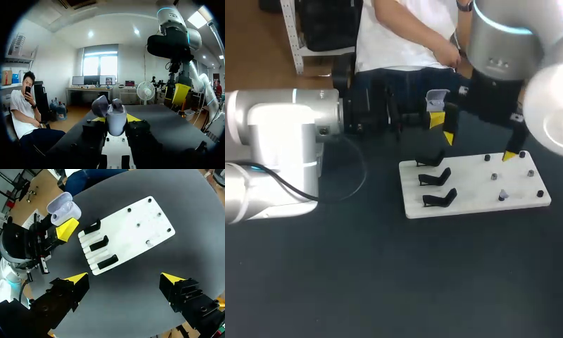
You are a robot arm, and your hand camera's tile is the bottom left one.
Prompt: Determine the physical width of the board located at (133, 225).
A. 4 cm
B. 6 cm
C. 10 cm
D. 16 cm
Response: D

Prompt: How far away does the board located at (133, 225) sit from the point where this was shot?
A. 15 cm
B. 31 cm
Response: B

